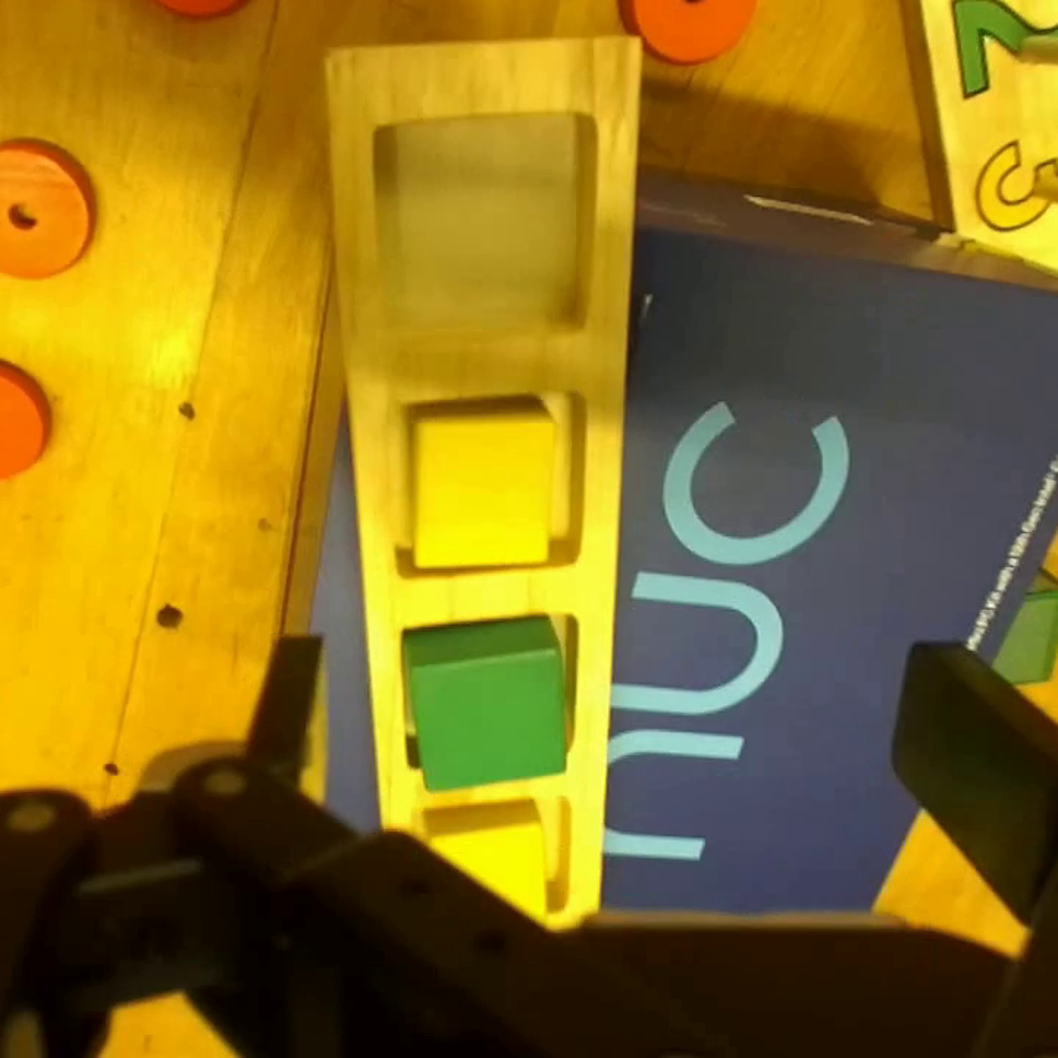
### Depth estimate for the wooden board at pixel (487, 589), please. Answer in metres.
I'd estimate 0.230 m.

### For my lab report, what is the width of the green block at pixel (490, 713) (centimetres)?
The green block at pixel (490, 713): about 3.4 cm.

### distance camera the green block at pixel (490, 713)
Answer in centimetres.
The depth is 23.1 cm.

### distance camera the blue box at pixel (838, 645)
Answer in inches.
Roughly 10.4 in from the viewpoint.

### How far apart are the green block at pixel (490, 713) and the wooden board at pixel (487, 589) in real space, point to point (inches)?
Approximately 1.0 in.

